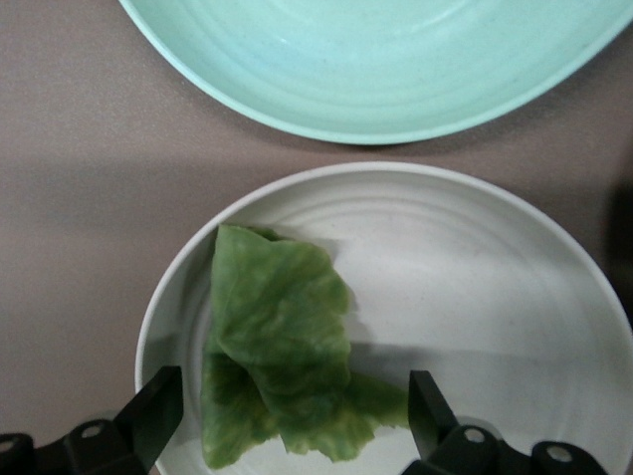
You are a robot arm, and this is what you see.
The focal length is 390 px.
Does the spot at pixel (424, 439) or the spot at pixel (294, 337) sit farther from the camera? Answer in a sentence.
=> Comparing the spot at pixel (294, 337) and the spot at pixel (424, 439), the more distant object is the spot at pixel (294, 337).
Are the camera and the spot at pixel (34, 221) less than 30 cm apart?
=> yes
Can you tell how far the spot at pixel (294, 235) is from the camera? Answer in a sentence.
=> The spot at pixel (294, 235) appears at a camera distance of 15.8 cm.
is the spot at pixel (67, 381) more distant from the lens than the spot at pixel (255, 95)
=> yes
